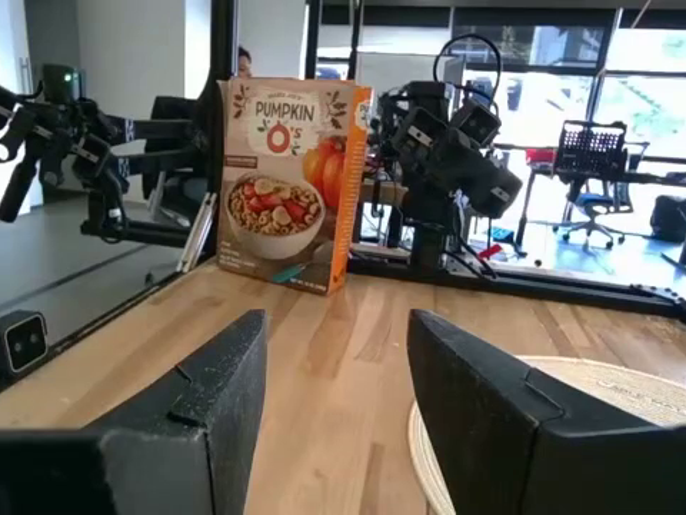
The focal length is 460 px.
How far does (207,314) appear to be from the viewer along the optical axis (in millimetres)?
569

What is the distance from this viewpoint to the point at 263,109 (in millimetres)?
657

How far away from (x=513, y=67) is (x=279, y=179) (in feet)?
12.776

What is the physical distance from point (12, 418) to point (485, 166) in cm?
53.3

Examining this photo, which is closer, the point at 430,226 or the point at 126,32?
the point at 430,226

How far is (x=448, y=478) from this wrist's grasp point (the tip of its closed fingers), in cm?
3.5

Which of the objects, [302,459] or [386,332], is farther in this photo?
[386,332]

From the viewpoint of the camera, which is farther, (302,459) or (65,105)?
(65,105)

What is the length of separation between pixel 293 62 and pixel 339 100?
2.970 m

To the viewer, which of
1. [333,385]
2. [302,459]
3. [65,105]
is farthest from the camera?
[65,105]

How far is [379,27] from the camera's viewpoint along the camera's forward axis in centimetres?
355.6

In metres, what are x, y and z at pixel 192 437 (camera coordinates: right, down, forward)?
(-0.018, 0.021, 0.054)

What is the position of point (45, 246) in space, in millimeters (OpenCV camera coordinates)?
(-2135, -77, 3165)

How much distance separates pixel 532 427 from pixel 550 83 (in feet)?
14.567

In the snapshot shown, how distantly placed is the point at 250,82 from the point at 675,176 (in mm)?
4018

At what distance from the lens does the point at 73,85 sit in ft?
2.237

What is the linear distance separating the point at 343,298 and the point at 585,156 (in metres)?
3.461

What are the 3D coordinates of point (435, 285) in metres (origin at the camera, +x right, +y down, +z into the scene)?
(0.145, 0.045, 0.757)

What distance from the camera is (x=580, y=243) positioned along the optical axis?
12.538 feet

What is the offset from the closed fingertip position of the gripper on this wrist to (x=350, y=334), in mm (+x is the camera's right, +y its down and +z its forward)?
(7, 72, 450)

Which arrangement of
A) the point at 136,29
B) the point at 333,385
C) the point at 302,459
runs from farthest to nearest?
the point at 136,29 > the point at 333,385 > the point at 302,459

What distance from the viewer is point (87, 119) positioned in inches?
27.72

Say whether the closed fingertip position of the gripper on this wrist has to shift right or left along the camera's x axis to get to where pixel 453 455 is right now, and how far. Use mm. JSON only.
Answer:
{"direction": "right", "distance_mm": 18}

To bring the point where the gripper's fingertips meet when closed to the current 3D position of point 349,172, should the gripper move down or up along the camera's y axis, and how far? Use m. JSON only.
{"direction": "up", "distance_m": 0.134}

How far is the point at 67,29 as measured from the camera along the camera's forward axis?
365.9 cm

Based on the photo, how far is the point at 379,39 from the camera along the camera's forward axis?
357.5 cm

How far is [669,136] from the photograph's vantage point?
388.4 cm
